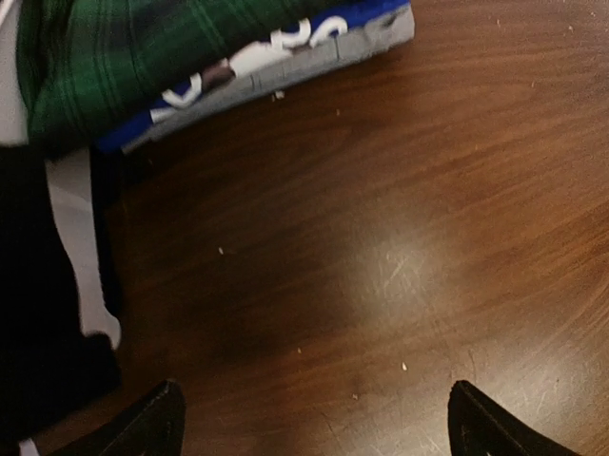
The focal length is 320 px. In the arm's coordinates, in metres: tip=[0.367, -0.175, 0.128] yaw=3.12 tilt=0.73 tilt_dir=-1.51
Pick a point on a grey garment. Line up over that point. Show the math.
Grey garment: at (390, 30)
Going straight down, the gripper lands at: (328, 367)
Error right in the picture ≈ 0.055 m
Error up in the picture ≈ 0.243 m
Picture right, in the arm's axes = (cos(yaw), sin(yaw)) = (cos(3.12), sin(3.12)) = (-1.000, 0.022)
Picture up, in the arm's axes = (-sin(yaw), cos(yaw)) = (-0.022, -1.000)
Move = error right × picture right + error up × picture up = 0.055 × (-1.000, 0.022) + 0.243 × (-0.022, -1.000) = (-0.060, -0.242) m
Target = tip + move = (0.367, -0.175) + (-0.060, -0.242) = (0.307, -0.417) m
Distance to move = √((-0.060)² + (-0.242)²) = 0.249 m
Lined up before the move (within 0.02 m)? 0.249 ≥ 0.02, so no
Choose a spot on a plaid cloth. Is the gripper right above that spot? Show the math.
Plaid cloth: at (96, 59)
Going straight down, the gripper lands at: (328, 367)
Error right in the picture ≈ -0.135 m
Error up in the picture ≈ 0.169 m
Picture right, in the arm's axes = (cos(yaw), sin(yaw)) = (cos(3.12), sin(3.12)) = (-1.000, 0.022)
Picture up, in the arm's axes = (-sin(yaw), cos(yaw)) = (-0.022, -1.000)
Move = error right × picture right + error up × picture up = -0.135 × (-1.000, 0.022) + 0.169 × (-0.022, -1.000) = (0.131, -0.172) m
Target = tip + move = (0.367, -0.175) + (0.131, -0.172) = (0.498, -0.347) m
Distance to move = √(0.131² + (-0.172)²) = 0.216 m
Lined up (within 0.02 m)? 0.216 ≥ 0.02, so no
